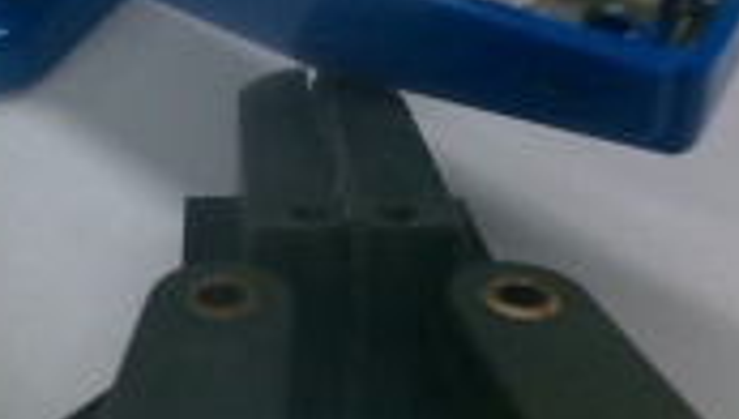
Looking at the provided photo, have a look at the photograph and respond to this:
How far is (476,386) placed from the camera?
0.066 metres

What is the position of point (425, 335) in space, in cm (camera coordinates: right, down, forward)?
(0.4, 1.0, 7.7)

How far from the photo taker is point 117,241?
0.402 feet

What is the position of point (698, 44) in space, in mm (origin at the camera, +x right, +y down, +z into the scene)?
(24, -13, 73)

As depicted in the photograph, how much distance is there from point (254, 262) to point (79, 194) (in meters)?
0.058

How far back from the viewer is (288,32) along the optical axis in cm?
8.8

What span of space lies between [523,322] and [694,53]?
24 millimetres

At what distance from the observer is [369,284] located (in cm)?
7.6

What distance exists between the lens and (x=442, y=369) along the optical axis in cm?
7.3

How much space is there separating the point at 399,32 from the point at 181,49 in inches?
2.64

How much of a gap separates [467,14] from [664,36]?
0.015 metres

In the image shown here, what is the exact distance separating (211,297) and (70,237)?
0.059 metres

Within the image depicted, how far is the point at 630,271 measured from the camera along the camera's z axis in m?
0.128

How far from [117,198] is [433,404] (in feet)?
0.213

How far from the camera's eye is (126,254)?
0.122 meters

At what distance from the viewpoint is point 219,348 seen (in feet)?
0.209

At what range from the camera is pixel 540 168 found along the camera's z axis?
0.135 metres

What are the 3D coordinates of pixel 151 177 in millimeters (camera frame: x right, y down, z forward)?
(-31, -4, 128)
